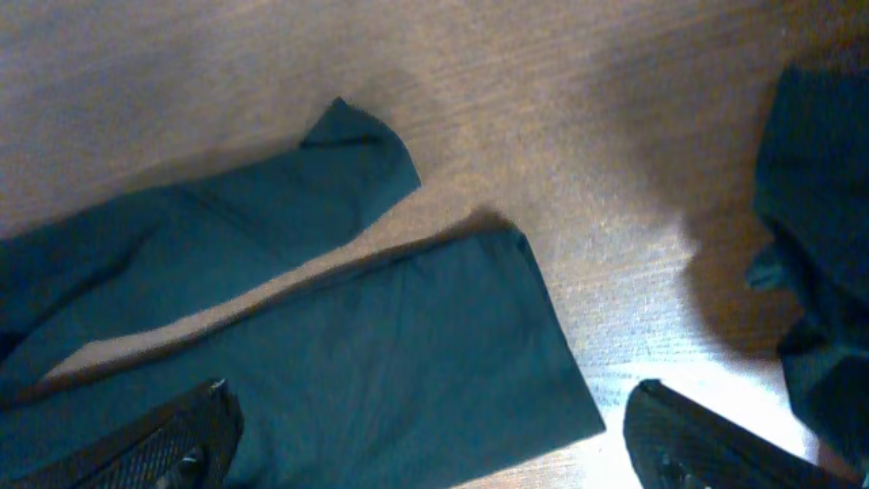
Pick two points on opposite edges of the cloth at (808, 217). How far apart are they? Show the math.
Real size ≈ 16.0 cm
Edge pixels: (808, 72), (808, 425)
Size in pixels = 425 - 72 = 353 px
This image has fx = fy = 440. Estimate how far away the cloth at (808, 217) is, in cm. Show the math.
Distance = focal length × real size / size in pixels = 440 × 16.0 / 353 = 19.9 cm
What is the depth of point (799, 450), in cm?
22.8
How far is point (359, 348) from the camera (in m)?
0.258
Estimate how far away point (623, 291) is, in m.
0.237
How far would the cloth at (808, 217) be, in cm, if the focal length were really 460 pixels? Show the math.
Distance = focal length × real size / size in pixels = 460 × 16.0 / 353 = 20.8 cm
